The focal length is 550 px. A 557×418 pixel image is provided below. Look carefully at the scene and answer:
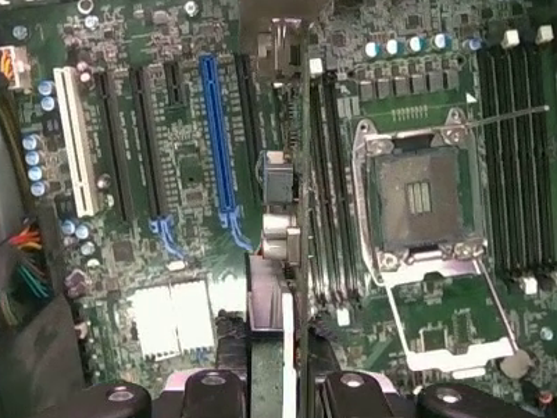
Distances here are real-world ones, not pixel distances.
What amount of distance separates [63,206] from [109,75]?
82 mm

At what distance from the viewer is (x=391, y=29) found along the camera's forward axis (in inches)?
12.62

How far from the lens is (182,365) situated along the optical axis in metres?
0.34

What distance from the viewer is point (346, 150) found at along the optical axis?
13.01 inches

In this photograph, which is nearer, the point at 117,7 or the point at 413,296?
the point at 117,7

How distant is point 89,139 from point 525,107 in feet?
0.86

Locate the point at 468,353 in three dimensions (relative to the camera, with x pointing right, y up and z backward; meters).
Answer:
(0.104, -0.079, -0.312)

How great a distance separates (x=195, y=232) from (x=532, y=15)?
0.787ft

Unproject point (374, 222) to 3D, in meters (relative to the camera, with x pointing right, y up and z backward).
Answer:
(0.058, -0.008, -0.339)

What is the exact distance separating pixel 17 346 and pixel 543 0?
34.2 centimetres

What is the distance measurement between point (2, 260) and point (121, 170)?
0.08 metres

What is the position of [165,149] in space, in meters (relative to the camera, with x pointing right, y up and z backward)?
(-0.067, 0.036, -0.321)

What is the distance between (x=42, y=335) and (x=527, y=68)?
30.9cm

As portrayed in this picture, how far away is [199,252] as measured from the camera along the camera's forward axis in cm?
33.4

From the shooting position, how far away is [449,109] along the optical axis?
0.33 metres

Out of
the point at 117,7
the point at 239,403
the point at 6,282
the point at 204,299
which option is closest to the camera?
the point at 239,403

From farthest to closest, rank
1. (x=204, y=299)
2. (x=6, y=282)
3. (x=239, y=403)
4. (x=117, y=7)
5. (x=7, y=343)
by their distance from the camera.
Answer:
(x=204, y=299) > (x=117, y=7) > (x=6, y=282) > (x=7, y=343) > (x=239, y=403)

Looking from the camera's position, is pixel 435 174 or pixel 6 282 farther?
pixel 435 174

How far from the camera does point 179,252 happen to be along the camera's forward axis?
33.2 cm

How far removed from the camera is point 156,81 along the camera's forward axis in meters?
0.31

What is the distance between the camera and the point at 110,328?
13.30 inches

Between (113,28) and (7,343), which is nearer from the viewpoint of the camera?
(7,343)

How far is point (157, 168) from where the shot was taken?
31.8 cm
